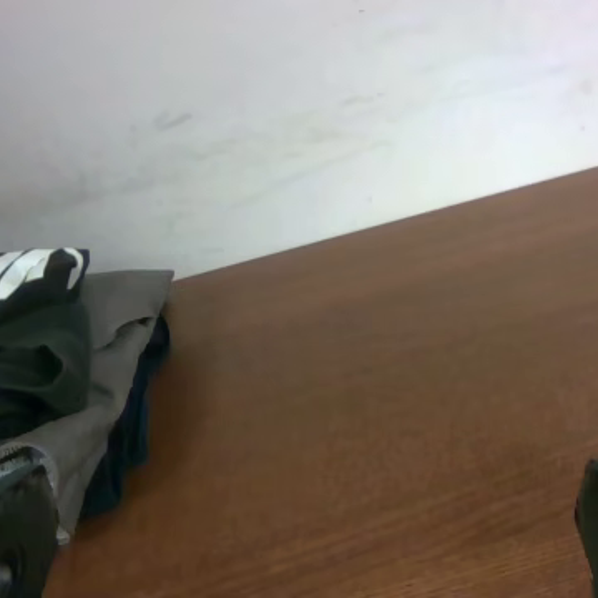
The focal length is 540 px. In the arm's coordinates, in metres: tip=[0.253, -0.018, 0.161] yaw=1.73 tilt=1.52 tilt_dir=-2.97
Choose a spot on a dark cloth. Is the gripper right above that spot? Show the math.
Dark cloth: pixel (128, 439)
Going straight down, the gripper lands: below the image
Offset right in the image ≈ -0.168 m
Offset up in the image ≈ 0.209 m
Image right, in the arm's axes = (cos(yaw), sin(yaw)) = (cos(1.73), sin(1.73)) = (-0.159, 0.987)
Image up, in the arm's axes = (-sin(yaw), cos(yaw)) = (-0.987, -0.159)
Move = offset right · image right + offset up · image up = -0.168 · (-0.159, 0.987) + 0.209 · (-0.987, -0.159) = (-0.180, -0.199) m
New position = tip + move = (0.253, -0.018) + (-0.180, -0.199) = (0.073, -0.217) m
Length of the move = √((-0.180)² + (-0.199)²) = 0.268 m
Lined up (within 0.02 m)? 0.268 ≥ 0.02, so no
